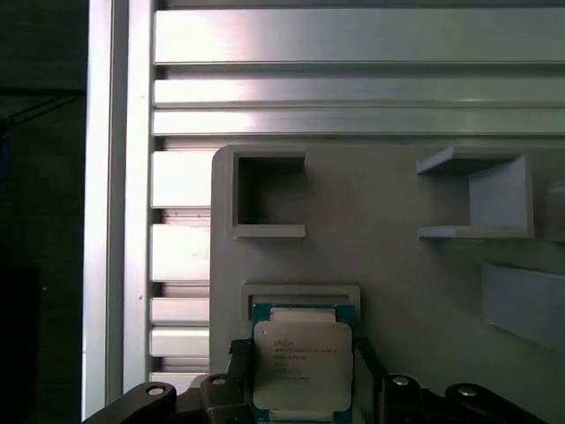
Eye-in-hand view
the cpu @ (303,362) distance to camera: 14.9 cm
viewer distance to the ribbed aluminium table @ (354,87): 19.3 cm
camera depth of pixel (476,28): 19.2 cm
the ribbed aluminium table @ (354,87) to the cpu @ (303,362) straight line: 14.3 cm
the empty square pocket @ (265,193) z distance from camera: 18.4 cm
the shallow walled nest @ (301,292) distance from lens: 16.9 cm
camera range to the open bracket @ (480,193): 17.1 cm
